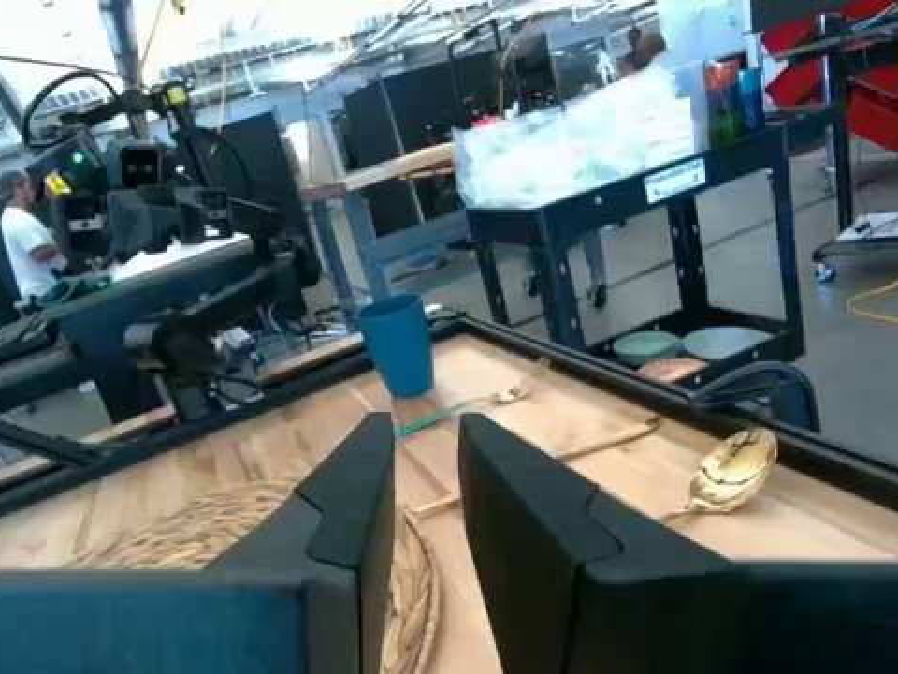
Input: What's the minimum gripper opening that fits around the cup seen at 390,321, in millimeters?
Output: About 66 millimeters.
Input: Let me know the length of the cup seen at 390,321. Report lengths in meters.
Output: Around 0.115 meters long.
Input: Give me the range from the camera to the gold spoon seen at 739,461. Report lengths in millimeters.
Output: It's about 384 millimeters away.
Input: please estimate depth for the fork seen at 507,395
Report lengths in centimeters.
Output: Around 61.4 centimeters.
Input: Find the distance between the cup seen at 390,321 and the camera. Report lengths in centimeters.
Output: Maybe 65.7 centimeters.
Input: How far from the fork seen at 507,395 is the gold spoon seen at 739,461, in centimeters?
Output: Roughly 25.0 centimeters.
